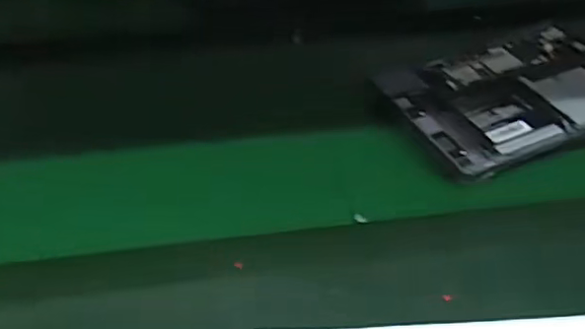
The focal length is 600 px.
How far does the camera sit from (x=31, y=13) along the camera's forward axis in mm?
1078

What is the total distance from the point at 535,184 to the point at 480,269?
0.11 m

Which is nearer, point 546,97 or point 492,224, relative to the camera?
point 492,224

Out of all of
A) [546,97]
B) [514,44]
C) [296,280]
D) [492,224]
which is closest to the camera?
[296,280]

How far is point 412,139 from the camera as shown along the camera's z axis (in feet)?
1.80

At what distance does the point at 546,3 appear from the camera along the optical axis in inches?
45.42

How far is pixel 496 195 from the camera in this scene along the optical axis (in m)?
0.51

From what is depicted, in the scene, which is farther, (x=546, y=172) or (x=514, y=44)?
(x=514, y=44)

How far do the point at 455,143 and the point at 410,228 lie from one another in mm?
109

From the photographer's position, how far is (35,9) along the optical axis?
3.544ft

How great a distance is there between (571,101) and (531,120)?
0.164 feet

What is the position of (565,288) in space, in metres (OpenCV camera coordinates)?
(0.204, 0.092, 0.441)

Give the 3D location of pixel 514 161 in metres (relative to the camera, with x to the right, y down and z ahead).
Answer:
(0.199, -0.003, 0.531)

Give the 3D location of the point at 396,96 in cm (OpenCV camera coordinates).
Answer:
(10.3, -6.8, 59.2)

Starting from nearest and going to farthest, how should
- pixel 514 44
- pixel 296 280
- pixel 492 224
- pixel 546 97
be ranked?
pixel 296 280, pixel 492 224, pixel 546 97, pixel 514 44

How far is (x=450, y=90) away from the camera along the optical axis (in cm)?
60.1

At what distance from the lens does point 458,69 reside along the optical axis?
63.5 cm

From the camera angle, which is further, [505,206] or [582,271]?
[505,206]

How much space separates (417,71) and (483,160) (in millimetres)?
137

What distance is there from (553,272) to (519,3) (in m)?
0.88

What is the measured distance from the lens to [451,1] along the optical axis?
1261 millimetres

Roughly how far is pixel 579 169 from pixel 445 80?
0.16 meters

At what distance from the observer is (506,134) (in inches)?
21.81
